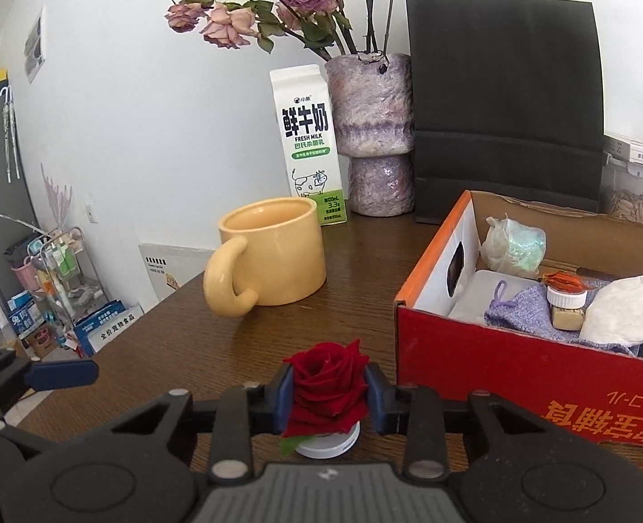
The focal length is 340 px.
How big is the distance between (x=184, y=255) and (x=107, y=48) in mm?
772

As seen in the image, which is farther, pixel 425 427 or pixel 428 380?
pixel 428 380

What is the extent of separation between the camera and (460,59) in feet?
1.12

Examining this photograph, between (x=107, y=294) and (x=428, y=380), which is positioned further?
(x=107, y=294)

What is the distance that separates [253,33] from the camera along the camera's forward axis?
1.202ft

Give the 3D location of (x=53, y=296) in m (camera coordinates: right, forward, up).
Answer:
(-1.372, 1.302, -0.142)

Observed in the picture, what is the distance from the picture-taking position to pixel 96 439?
53mm

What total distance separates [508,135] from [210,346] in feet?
1.34

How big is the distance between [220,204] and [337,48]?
19.34 inches

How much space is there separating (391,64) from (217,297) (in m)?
0.37

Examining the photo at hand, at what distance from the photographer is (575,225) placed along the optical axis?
26.7 centimetres

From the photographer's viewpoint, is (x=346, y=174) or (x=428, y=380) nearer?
(x=428, y=380)

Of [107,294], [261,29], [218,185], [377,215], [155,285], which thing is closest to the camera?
[261,29]

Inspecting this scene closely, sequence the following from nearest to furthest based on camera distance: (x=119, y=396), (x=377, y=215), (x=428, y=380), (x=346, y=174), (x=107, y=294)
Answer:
(x=428, y=380) < (x=119, y=396) < (x=377, y=215) < (x=346, y=174) < (x=107, y=294)

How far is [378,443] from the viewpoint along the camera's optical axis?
6.34 inches

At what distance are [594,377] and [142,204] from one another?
1.15 meters

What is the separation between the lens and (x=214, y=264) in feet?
0.83

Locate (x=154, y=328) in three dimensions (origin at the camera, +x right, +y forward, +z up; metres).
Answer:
(-0.167, 0.300, -0.064)

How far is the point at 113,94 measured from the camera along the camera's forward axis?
32.83 inches

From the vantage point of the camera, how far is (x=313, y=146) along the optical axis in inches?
17.10

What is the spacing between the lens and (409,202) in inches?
19.19

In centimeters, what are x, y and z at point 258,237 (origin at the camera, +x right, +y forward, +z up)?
(-5.2, 27.4, 2.0)

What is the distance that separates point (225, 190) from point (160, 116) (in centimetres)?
30.7
